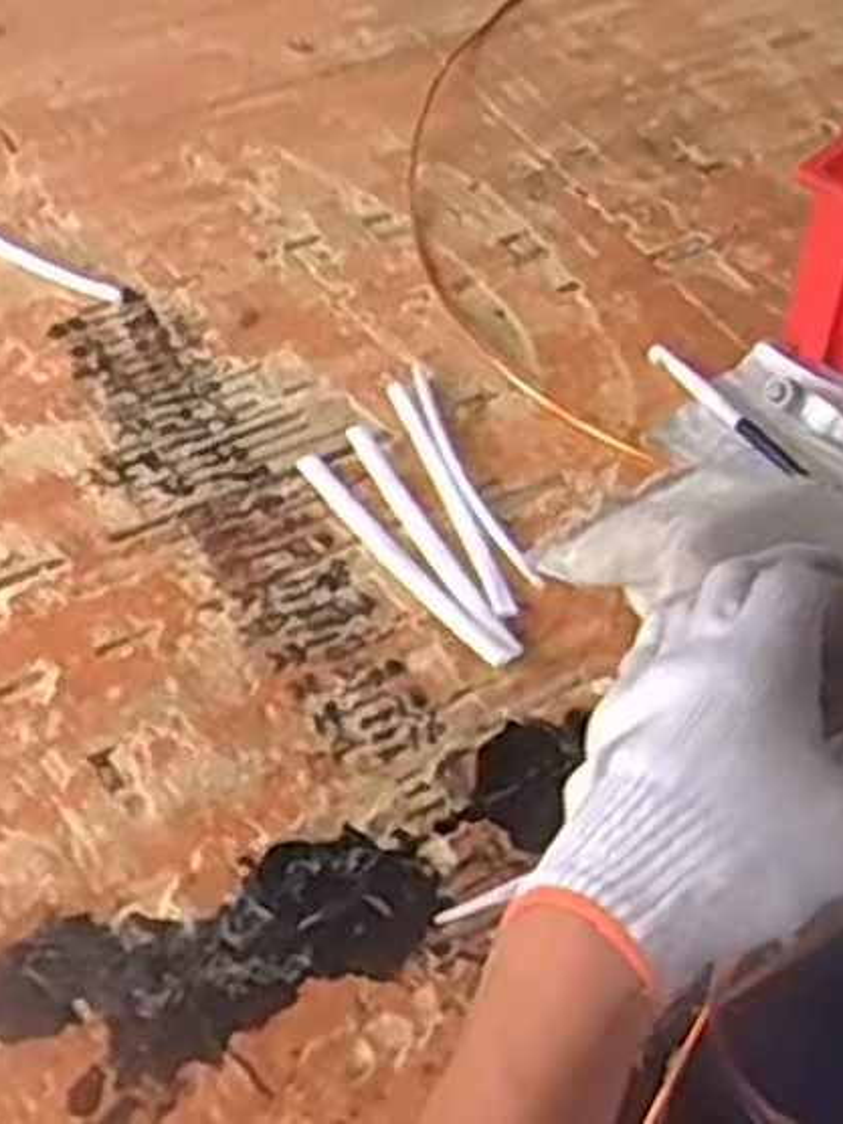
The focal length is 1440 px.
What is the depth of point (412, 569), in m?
0.68
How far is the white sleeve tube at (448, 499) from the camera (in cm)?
71.5
